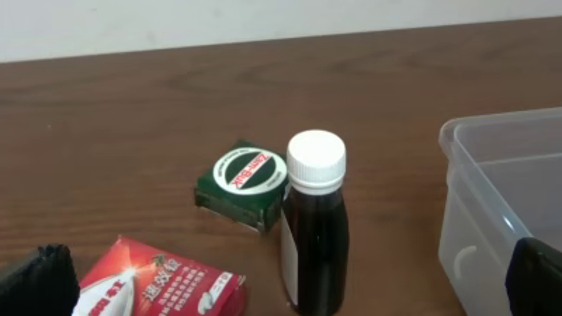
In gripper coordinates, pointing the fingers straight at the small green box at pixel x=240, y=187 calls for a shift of 0.03 m left and 0.13 m down.
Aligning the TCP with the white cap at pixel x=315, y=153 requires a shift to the right.
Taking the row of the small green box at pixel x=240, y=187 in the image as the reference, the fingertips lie below it.
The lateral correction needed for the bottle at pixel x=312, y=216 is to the right.
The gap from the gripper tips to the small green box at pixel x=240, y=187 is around 0.24 m.
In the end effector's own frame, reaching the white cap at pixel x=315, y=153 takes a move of 0.02 m right, 0.05 m down and 0.12 m forward.
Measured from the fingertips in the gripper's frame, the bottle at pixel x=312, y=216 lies 0.02 m right, 0.08 m down and 0.11 m forward.
